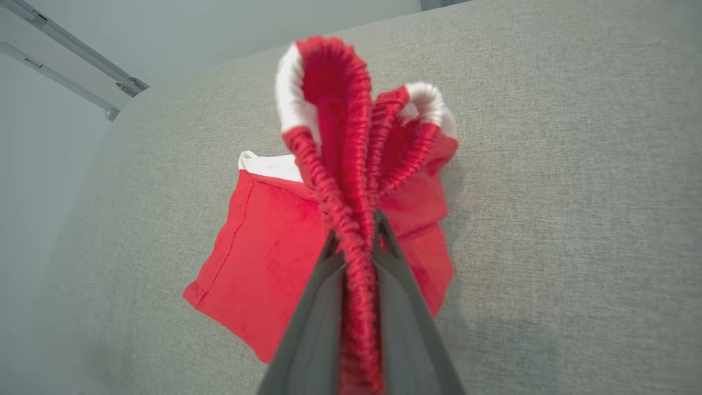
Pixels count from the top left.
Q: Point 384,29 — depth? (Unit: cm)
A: About 29.1cm.
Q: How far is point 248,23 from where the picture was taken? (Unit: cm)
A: It's roughly 62.1cm from the lens.
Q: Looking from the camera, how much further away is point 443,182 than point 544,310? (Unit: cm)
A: Point 443,182 is farther by 4.3cm.
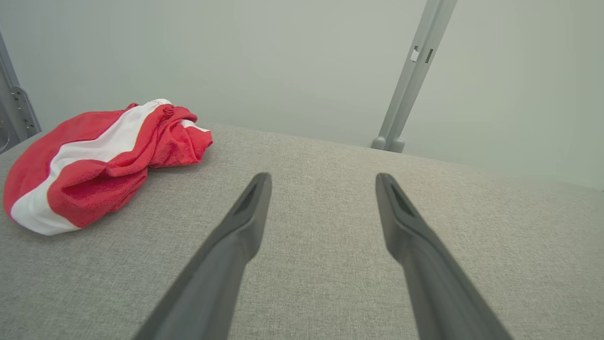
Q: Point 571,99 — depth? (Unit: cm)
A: About 67.5cm.
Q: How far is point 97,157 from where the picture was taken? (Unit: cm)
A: It's roughly 23.5cm from the lens.
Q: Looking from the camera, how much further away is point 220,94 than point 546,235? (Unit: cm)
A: Point 220,94 is farther by 34.6cm.
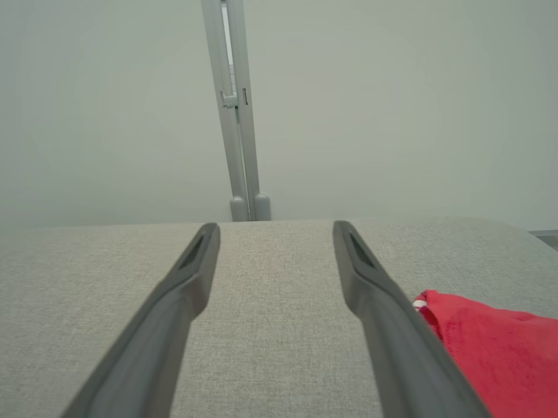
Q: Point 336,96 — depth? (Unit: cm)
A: About 59.4cm.
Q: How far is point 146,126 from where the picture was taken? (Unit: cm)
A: It's roughly 61.3cm from the lens.
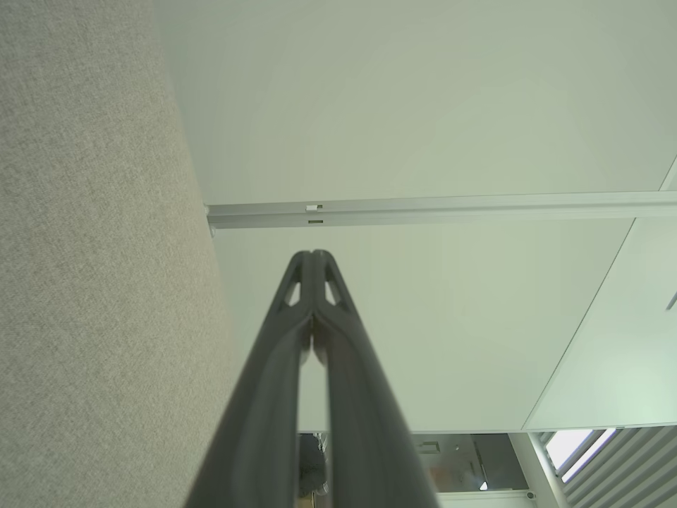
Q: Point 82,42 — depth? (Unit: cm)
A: About 17.8cm.
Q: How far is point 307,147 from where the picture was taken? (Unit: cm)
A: It's roughly 64.7cm from the lens.
